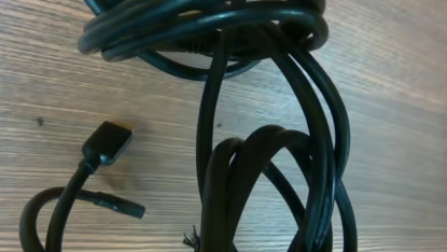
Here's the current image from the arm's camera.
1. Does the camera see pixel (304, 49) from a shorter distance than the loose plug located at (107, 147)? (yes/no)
Yes
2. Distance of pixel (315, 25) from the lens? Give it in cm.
Approximately 11.5 cm.
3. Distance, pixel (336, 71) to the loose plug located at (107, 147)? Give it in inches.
Approximately 6.4 in.
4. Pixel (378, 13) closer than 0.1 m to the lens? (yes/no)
No
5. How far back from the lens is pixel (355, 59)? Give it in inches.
It's roughly 9.8 in from the lens.
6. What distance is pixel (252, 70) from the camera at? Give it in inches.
Approximately 8.5 in.
